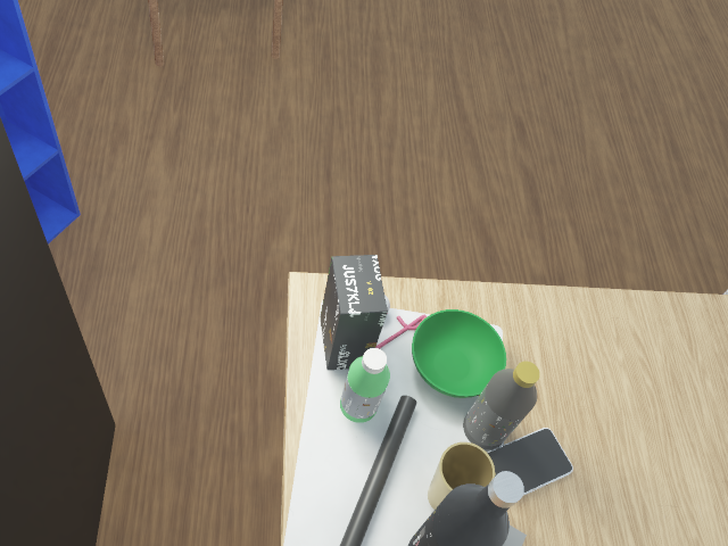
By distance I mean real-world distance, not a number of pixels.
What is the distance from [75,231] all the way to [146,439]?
0.631 metres

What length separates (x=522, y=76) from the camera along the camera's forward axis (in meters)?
2.557

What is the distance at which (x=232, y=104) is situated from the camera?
227.6cm

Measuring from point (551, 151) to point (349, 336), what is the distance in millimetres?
1617

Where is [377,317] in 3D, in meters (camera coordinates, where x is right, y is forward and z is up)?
(0.017, 0.931, -0.058)

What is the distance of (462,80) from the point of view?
250.0 centimetres

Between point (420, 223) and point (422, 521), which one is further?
point (420, 223)

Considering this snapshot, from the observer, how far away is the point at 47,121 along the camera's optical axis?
5.456 ft

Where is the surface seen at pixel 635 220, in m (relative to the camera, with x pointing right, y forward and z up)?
(0.852, 2.255, 0.166)

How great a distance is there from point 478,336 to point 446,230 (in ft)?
3.475

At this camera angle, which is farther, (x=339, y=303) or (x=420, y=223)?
(x=420, y=223)

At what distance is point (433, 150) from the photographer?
229.3cm

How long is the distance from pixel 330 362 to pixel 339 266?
155 mm

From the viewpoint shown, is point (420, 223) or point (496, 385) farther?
point (420, 223)

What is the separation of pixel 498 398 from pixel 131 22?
6.710ft

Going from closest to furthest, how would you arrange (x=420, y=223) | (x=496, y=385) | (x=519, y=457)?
1. (x=496, y=385)
2. (x=519, y=457)
3. (x=420, y=223)

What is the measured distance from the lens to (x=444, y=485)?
2.839 ft

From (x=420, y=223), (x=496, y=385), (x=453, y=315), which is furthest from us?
(x=420, y=223)

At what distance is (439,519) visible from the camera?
30.22 inches

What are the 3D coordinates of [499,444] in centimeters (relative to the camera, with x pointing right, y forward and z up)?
(19.0, 100.5, -23.9)

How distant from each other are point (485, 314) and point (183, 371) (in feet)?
2.960

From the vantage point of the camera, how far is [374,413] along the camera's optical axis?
1.005 m

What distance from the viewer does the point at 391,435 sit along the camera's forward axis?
0.979m
